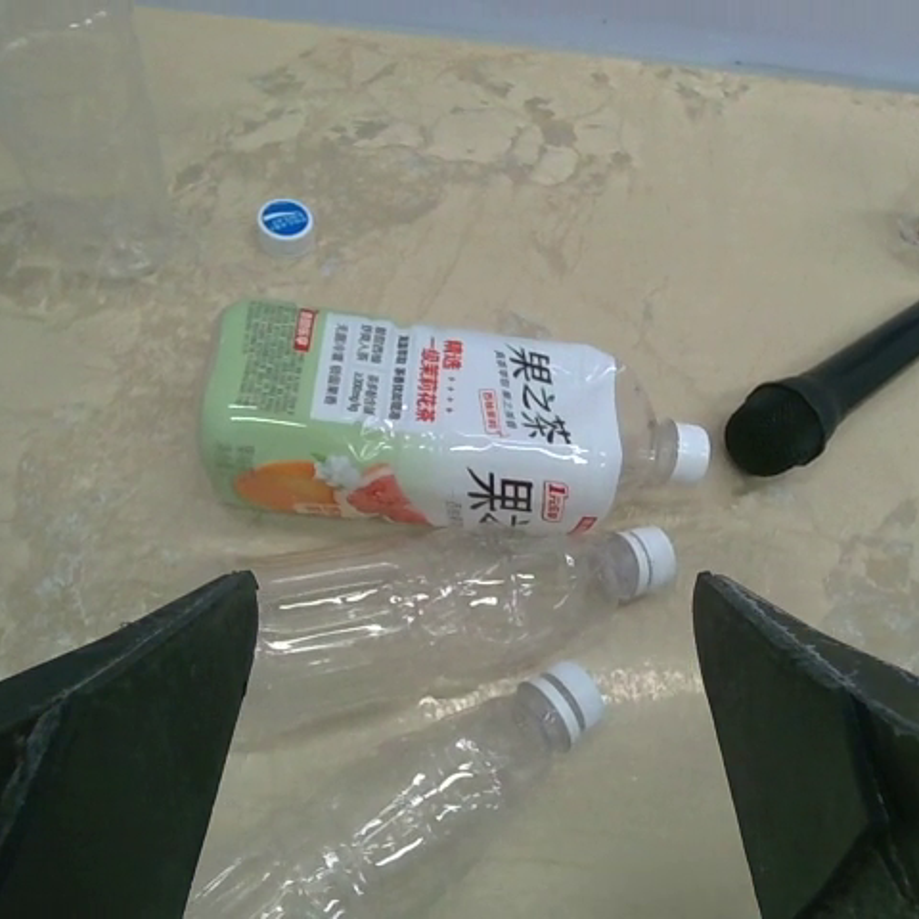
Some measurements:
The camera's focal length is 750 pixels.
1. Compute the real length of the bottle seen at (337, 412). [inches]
8.7 inches
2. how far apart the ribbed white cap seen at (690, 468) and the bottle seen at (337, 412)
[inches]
6.5 inches
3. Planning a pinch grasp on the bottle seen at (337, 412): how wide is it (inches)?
3.3 inches
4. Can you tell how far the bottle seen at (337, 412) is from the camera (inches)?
11.5 inches
